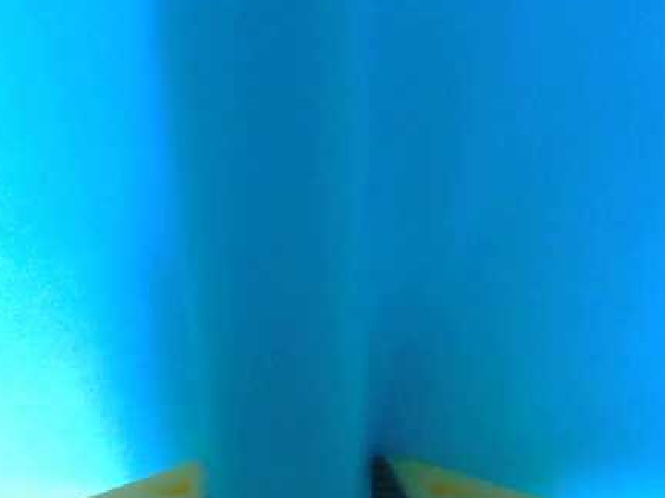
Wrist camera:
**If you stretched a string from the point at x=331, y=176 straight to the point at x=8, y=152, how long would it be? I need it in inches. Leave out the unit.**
1.7

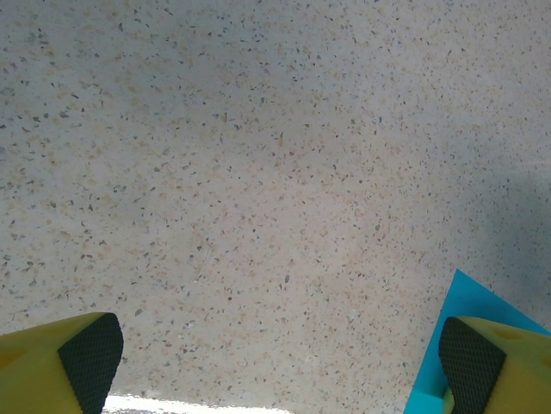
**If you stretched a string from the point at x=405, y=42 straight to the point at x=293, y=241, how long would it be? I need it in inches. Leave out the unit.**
7.3

